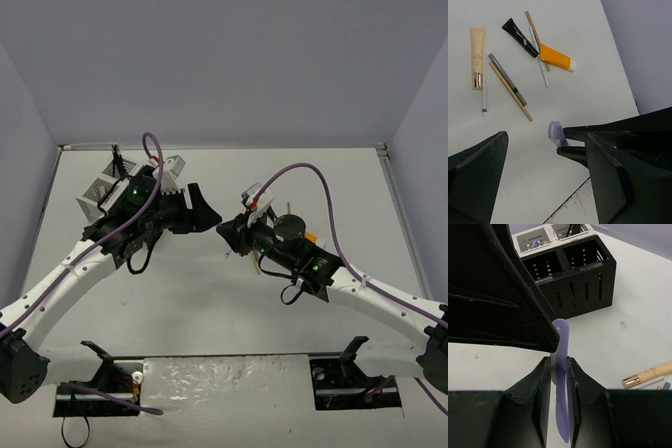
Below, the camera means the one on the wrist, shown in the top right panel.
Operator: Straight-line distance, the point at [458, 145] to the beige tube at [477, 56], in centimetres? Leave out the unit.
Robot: 16.8
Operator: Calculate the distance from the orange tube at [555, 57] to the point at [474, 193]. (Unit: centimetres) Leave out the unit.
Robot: 41.4
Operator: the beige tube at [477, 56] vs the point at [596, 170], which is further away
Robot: beige tube at [477, 56]
